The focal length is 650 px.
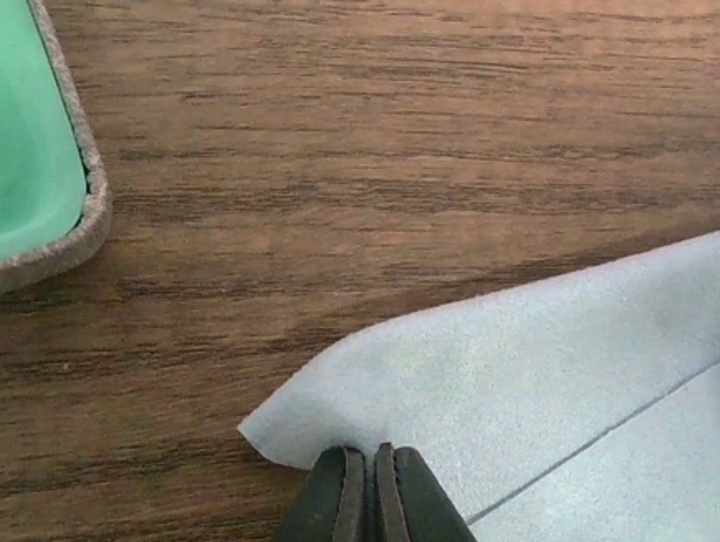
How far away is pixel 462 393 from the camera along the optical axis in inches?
4.08

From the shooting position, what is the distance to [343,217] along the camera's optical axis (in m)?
0.11

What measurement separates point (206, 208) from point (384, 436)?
0.04 metres

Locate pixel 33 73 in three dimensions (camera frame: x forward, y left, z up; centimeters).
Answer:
(8.1, 4.1, 2.5)

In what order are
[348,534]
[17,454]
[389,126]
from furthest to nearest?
1. [389,126]
2. [17,454]
3. [348,534]

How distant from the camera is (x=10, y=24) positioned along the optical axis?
8.2cm

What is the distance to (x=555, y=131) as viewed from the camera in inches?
4.64

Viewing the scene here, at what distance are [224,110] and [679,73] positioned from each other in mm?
90

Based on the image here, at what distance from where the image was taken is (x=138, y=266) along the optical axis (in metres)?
0.10

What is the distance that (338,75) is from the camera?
4.29 inches

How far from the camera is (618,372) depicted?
11.2 cm

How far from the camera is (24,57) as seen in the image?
8.2 cm

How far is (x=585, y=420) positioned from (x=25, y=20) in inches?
4.06

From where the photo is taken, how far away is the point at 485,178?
0.371 feet

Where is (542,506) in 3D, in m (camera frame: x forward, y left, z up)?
(0.106, -0.030, -0.038)

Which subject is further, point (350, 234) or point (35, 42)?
point (350, 234)

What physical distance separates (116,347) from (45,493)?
0.85 inches

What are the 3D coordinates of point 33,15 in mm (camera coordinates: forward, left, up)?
(81, 42, 32)

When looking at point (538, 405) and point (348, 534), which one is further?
point (538, 405)

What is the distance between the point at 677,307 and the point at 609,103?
4.0 centimetres

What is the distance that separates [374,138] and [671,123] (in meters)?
0.06

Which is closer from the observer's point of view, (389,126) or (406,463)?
(406,463)

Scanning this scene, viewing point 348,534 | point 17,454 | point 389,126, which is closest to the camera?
point 348,534
